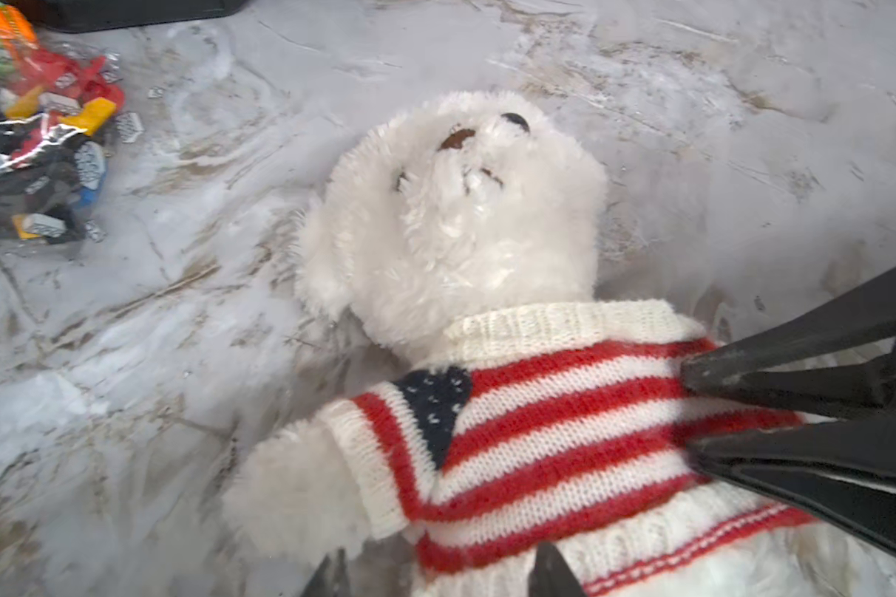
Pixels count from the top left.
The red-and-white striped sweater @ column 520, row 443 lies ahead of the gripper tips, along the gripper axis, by 5.9 centimeters.
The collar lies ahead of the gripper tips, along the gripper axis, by 8.8 centimeters.
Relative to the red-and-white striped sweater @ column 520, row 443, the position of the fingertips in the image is lower.
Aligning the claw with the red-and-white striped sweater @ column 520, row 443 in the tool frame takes 2.7 centimeters right and 2.2 centimeters down.
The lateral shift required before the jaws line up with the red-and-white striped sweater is 2.7 centimeters right.
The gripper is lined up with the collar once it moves 3.5 centimeters right and 0.0 centimeters up.
